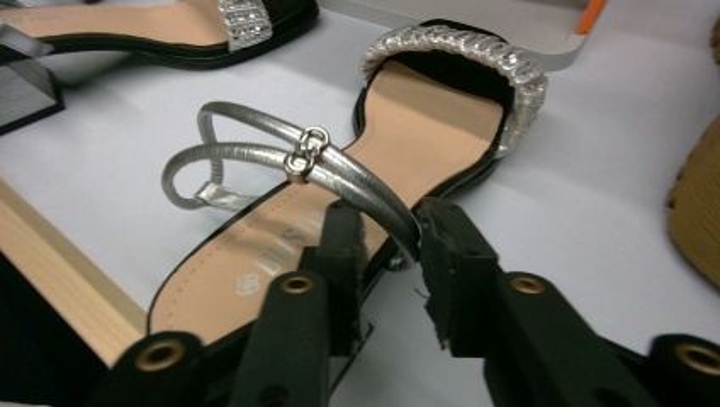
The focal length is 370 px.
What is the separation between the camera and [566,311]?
0.06m

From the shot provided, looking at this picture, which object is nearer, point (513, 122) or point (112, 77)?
point (513, 122)

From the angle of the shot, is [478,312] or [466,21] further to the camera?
[466,21]

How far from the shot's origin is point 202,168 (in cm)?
20.2

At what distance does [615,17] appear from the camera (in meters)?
0.26

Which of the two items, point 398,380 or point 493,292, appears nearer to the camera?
point 493,292

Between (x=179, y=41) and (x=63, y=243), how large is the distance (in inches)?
5.78

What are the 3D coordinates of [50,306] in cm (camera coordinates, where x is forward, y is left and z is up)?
(16.1, 13.6, -4.5)

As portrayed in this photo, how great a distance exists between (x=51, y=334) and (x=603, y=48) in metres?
0.34

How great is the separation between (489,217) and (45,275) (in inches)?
8.24

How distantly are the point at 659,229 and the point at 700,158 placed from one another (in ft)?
0.11

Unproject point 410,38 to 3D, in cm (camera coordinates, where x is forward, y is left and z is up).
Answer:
(18.4, -2.6, 8.3)

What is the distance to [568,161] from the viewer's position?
188 millimetres

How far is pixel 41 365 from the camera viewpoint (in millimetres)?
146

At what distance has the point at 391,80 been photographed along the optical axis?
209mm

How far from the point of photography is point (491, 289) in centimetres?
7.4

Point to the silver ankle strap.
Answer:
(340, 175)

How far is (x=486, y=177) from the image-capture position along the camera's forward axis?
182 millimetres
